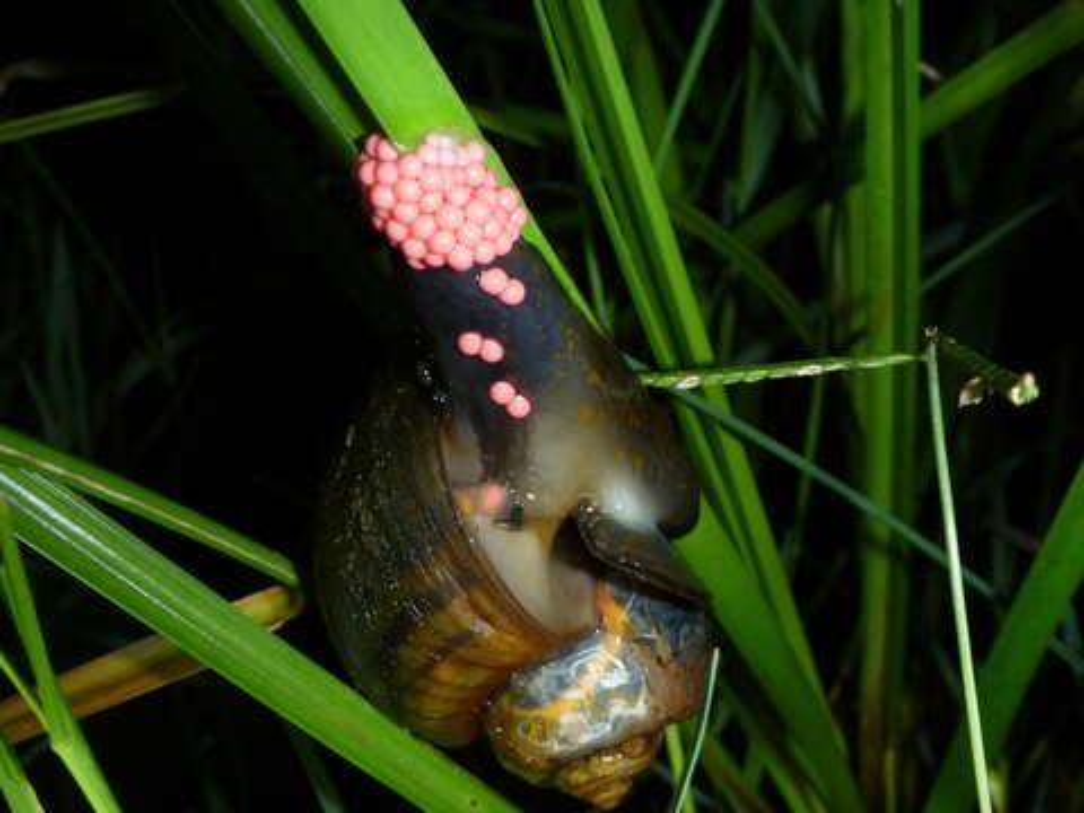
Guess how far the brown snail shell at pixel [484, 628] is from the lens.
~0.196 m
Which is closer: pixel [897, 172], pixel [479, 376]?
Pixel [479, 376]
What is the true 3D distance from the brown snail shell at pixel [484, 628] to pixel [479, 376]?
~0.027 m
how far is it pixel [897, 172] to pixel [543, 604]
~0.066 m
